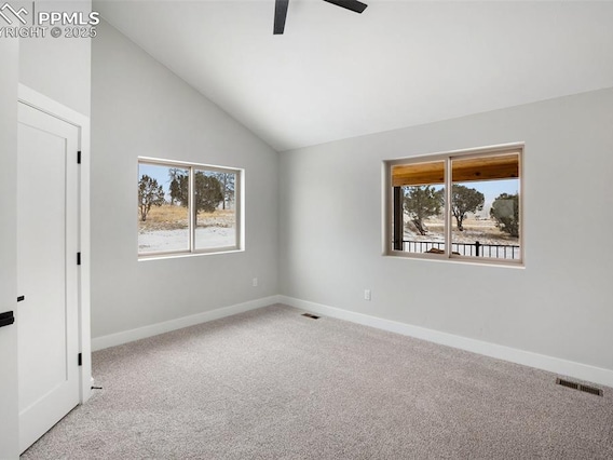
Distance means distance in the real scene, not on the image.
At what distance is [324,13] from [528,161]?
224 cm

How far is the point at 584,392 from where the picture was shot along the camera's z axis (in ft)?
8.59

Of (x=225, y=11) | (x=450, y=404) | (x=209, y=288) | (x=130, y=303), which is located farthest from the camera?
(x=209, y=288)

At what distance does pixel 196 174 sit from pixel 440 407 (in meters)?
3.77

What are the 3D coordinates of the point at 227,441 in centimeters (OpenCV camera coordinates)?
(-48, 129, 208)

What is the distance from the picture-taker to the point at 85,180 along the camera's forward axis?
251 cm

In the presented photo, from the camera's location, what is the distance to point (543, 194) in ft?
9.93

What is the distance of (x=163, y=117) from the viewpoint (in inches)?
157

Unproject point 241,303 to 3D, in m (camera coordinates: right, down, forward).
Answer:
(-0.93, 1.06, 4.88)

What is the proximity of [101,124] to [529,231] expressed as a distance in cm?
430

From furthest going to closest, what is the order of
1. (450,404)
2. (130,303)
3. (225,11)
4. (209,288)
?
(209,288), (130,303), (225,11), (450,404)

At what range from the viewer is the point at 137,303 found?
380 cm

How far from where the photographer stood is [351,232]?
4.48 m

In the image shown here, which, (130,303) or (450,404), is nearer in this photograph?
(450,404)

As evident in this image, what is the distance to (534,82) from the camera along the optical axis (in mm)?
2869

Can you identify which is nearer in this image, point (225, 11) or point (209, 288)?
point (225, 11)

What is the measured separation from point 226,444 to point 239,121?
3.95 metres

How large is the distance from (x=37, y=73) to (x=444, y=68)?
10.0 ft

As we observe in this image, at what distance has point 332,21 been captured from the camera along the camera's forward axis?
286 cm

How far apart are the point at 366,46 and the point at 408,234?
2.18 meters

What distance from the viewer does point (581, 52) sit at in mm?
2518

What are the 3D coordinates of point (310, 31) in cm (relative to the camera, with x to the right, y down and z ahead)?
(4, -176, 302)

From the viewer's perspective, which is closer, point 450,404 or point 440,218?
point 450,404
